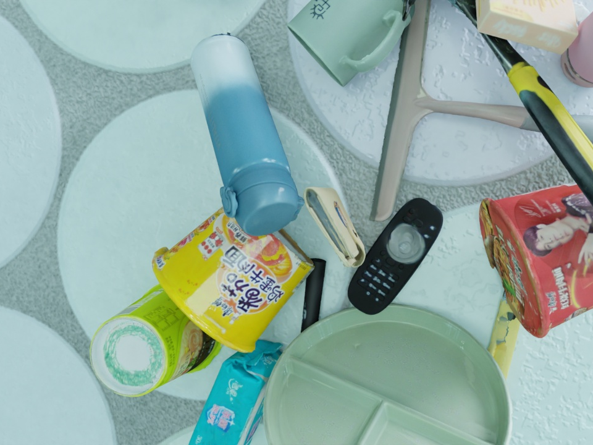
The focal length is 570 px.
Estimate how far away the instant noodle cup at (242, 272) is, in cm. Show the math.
Edge pixels: (158, 249), (266, 328)
True size across the line of sight: about 13.6 cm
Size in pixels = sqrt((266 - 158)^2 + (328 - 249)^2) = 134 px
Distance = focal length * true size / size in pixels = 570 * 13.6 / 134 = 57.9 cm
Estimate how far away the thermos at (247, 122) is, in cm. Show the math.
Edge pixels: (205, 38), (274, 232)
True size across the line of sight: about 19.7 cm
Size in pixels = sqrt((274 - 205)^2 + (232 - 38)^2) = 206 px
Distance = focal length * true size / size in pixels = 570 * 19.7 / 206 = 54.5 cm
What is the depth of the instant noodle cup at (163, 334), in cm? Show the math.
Edge pixels: (101, 382), (188, 319)
True size across the line of sight: about 11.4 cm
Size in pixels = sqrt((188 - 101)^2 + (382 - 319)^2) = 107 px
Distance = focal length * true size / size in pixels = 570 * 11.4 / 107 = 60.7 cm
